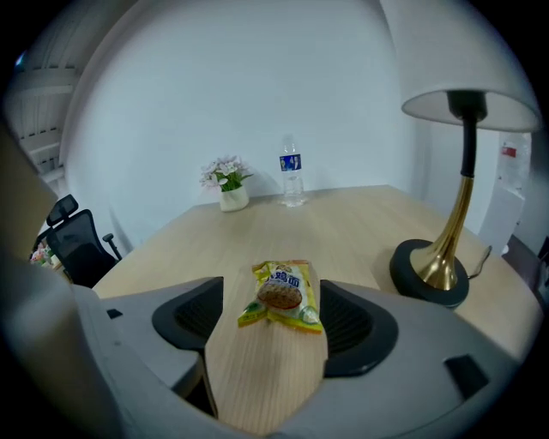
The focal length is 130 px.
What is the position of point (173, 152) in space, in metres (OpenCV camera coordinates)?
(-0.473, -0.323, 0.496)

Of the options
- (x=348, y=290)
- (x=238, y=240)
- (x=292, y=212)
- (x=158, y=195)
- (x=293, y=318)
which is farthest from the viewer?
(x=158, y=195)

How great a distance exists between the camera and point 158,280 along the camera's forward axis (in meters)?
0.190

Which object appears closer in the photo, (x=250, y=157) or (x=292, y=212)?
(x=292, y=212)

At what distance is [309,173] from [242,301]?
0.497 metres

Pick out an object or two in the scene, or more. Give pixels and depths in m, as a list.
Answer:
- yellow snack packet [281, 296]: 0.119 m

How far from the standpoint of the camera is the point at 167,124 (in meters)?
0.433

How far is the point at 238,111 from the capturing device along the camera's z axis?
40.9 centimetres

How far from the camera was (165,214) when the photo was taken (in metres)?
0.669

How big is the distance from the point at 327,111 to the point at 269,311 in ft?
1.979

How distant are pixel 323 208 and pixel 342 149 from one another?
290 mm

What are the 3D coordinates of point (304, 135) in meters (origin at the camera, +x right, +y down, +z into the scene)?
(0.123, -0.320, 0.435)

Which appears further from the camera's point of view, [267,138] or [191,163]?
[191,163]

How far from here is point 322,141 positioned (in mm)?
439

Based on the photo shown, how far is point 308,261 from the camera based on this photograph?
196 millimetres

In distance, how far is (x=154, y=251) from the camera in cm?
28.6

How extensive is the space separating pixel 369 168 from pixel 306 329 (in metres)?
0.618

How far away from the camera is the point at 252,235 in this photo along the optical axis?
0.966 ft
